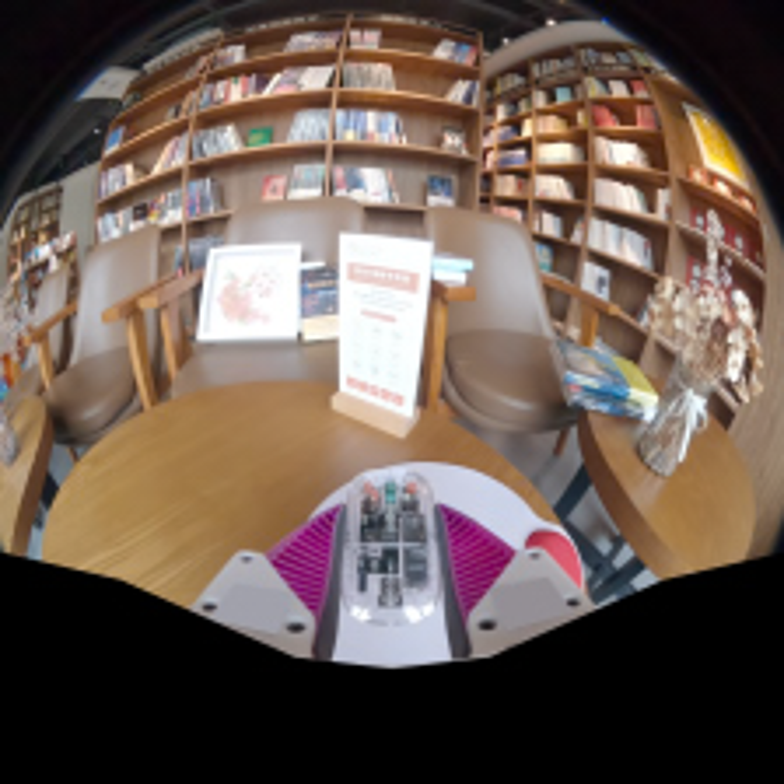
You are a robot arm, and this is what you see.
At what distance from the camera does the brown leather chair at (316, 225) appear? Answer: 821 millimeters
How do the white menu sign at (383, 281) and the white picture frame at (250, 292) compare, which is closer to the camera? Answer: The white menu sign
